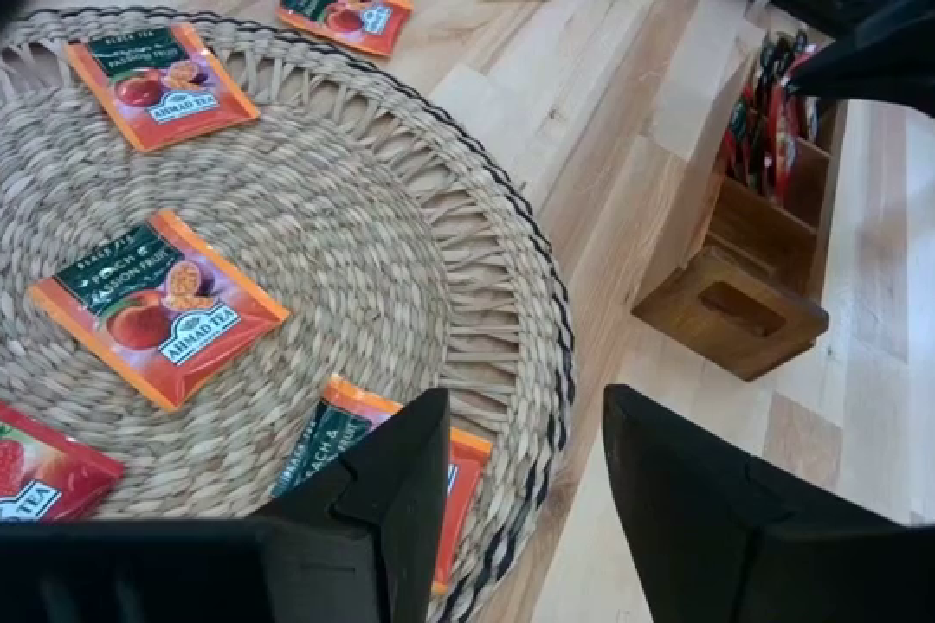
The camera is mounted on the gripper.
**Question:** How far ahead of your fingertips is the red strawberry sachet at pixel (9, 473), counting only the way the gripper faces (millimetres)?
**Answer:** About 61 millimetres.

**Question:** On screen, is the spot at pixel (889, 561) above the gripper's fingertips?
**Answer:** No.

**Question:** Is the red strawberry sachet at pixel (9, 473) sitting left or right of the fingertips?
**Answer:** Left.

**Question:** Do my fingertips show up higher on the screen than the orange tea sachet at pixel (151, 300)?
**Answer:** No.

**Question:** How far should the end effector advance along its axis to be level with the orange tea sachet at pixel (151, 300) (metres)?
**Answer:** About 0.120 metres.

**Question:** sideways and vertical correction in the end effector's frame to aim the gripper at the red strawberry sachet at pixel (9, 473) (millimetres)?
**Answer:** Left 170 millimetres / down 59 millimetres.

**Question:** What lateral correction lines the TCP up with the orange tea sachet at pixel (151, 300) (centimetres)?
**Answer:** Left 14.5 centimetres.

